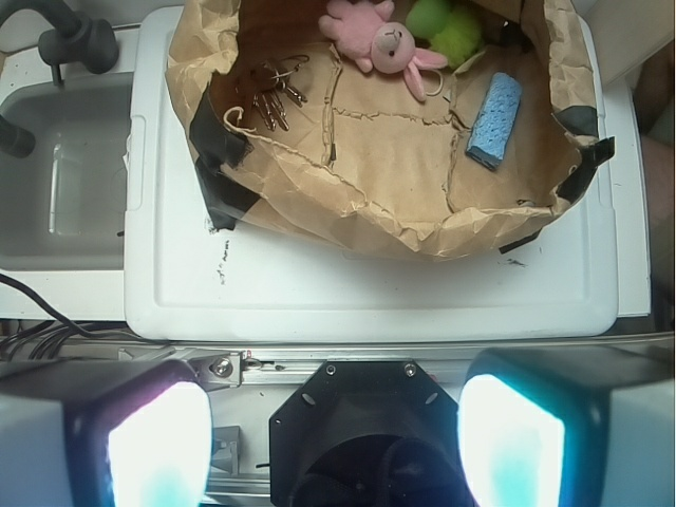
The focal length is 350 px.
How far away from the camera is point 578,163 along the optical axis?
0.178 metres

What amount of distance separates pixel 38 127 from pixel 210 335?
26.4 cm

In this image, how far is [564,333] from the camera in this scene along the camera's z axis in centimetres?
27.8

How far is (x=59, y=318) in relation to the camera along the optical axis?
0.291 meters

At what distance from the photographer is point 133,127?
297 millimetres

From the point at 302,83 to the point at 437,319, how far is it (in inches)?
8.96

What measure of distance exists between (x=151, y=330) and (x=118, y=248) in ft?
0.256

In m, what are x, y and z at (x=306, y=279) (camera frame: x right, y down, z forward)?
(-0.012, 0.017, 0.287)

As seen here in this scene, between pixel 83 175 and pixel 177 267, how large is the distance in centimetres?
13.0

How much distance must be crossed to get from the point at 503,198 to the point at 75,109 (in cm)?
39.5

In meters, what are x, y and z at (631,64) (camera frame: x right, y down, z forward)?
(0.256, -0.160, 0.252)

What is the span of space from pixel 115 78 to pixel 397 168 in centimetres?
27.2

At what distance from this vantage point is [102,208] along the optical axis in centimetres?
30.5

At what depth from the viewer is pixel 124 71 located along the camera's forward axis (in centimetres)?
30.8

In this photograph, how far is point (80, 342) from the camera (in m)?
0.293

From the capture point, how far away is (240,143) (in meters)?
0.173

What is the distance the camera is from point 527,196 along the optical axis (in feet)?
0.902

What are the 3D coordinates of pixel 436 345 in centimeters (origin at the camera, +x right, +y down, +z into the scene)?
(9.4, 7.1, 28.1)
